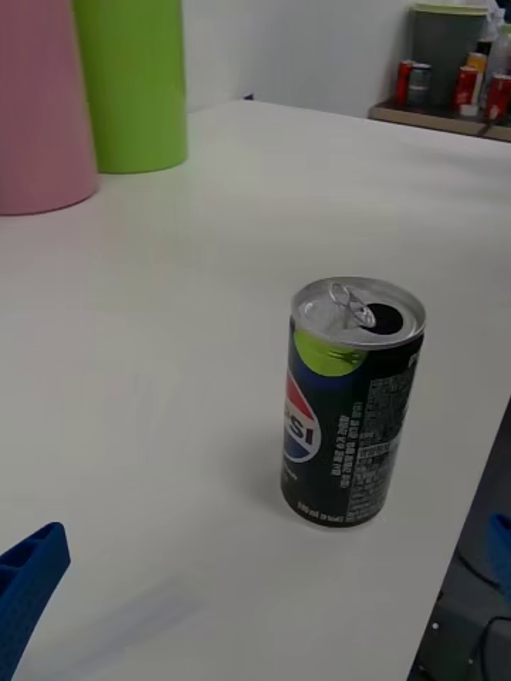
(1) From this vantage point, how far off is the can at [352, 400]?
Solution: 20.9 cm
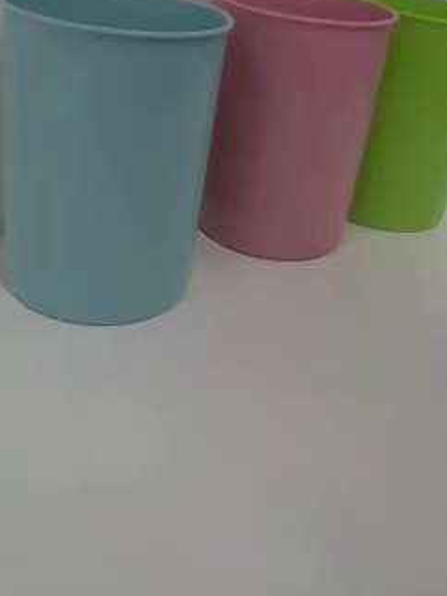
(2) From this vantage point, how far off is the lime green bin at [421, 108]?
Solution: 68.3 cm
